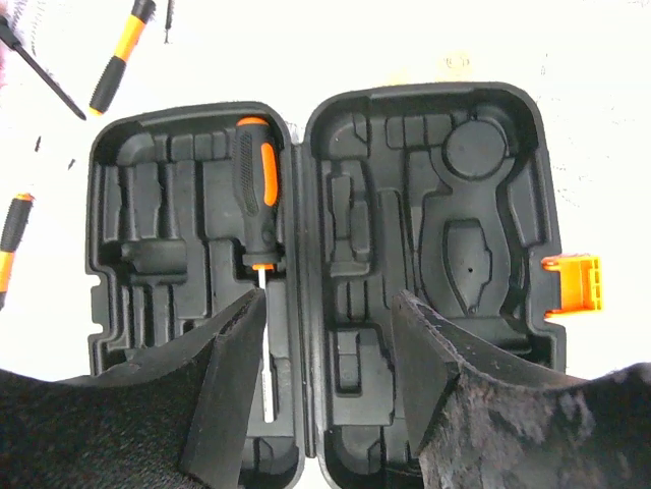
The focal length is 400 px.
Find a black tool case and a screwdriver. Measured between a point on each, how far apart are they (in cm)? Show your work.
Black tool case: pixel (417, 188), depth ≈ 25.3 cm
Screwdriver: pixel (256, 185), depth ≈ 25.1 cm
Gap in the image plane ≈ 10.2 cm
Depth gap = 25.3 − 25.1 = 0.2 cm
Total distance = √(gap in the image plane² + depth gap²) = √(10.2² + 0.2²) = 10.2 cm
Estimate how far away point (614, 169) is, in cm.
25.4
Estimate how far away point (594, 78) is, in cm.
25.6
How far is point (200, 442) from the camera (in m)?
0.078
